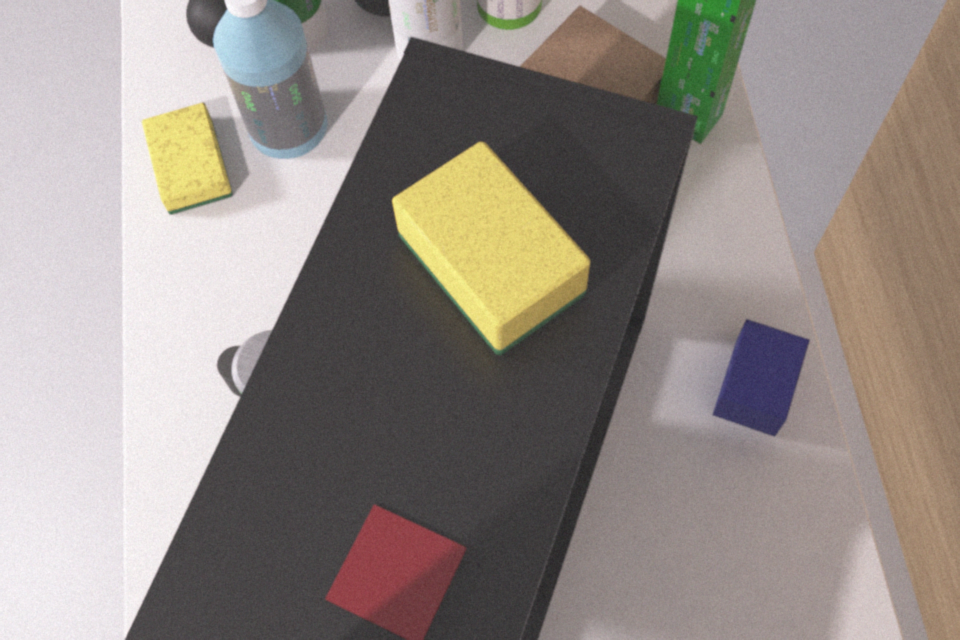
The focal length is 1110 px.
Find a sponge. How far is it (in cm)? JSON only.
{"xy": [491, 247], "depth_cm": 55.0}
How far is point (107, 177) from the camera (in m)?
1.90
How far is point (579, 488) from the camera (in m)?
0.82
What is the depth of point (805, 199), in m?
1.84
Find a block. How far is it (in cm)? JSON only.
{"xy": [761, 378], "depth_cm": 81.5}
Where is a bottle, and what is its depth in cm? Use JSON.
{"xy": [271, 77], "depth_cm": 85.3}
